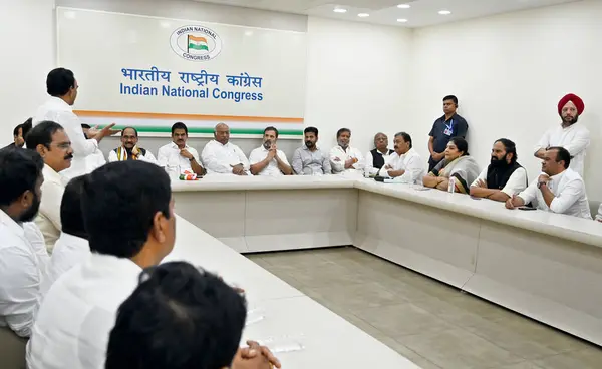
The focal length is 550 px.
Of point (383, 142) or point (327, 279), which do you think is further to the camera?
point (383, 142)

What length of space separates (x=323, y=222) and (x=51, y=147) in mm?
3175

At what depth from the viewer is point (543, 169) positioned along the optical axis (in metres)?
4.34

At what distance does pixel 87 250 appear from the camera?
183cm

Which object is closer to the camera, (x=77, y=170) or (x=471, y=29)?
(x=77, y=170)

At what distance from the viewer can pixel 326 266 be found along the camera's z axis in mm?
5012

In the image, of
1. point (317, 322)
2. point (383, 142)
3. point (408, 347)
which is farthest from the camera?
point (383, 142)

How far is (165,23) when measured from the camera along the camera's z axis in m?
6.74

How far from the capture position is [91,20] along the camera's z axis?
20.7 ft

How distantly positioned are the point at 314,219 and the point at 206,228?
3.64 ft

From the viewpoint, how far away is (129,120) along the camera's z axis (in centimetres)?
668

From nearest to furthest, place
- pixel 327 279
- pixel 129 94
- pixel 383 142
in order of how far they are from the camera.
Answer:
pixel 327 279, pixel 129 94, pixel 383 142

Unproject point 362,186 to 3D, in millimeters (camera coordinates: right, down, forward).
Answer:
(615, 15, 5469)

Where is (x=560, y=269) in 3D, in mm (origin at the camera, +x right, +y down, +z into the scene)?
(1750, 572, 3699)

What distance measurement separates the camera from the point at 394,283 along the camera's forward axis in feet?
15.1

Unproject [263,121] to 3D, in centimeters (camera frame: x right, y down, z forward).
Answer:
(-51, -85, 745)

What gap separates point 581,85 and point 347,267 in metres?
3.45

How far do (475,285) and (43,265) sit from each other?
328 centimetres

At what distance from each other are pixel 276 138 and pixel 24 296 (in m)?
5.51

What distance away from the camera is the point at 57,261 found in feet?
6.03

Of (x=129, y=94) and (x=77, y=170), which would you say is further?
(x=129, y=94)

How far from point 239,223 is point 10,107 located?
9.99 ft

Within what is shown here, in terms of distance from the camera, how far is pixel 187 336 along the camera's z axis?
0.68 m
